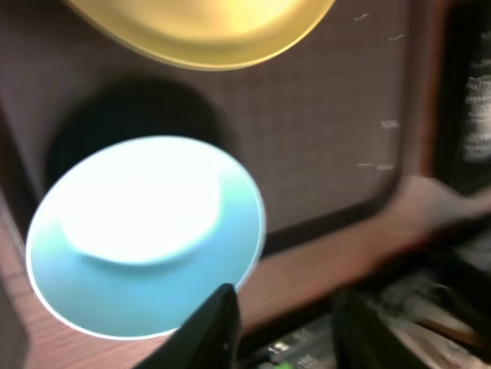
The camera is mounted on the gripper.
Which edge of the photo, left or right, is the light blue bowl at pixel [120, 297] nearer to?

Left.

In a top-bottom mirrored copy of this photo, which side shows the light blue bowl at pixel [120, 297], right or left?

Left.

